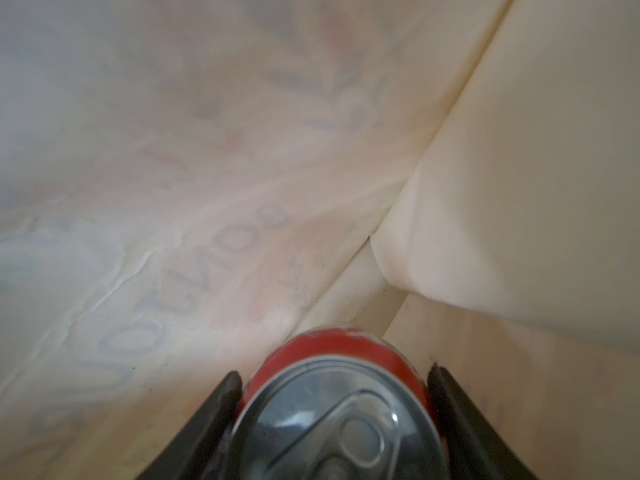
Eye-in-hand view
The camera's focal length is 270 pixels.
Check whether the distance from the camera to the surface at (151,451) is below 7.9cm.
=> No.
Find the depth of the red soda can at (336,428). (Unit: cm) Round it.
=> About 7cm from the camera.
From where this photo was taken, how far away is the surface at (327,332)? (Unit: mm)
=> Depth: 85mm.
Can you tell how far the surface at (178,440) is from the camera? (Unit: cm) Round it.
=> Its depth is about 7cm.
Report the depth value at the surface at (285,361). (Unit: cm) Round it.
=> Around 8cm.
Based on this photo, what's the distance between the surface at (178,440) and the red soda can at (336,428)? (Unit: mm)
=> roughly 38mm
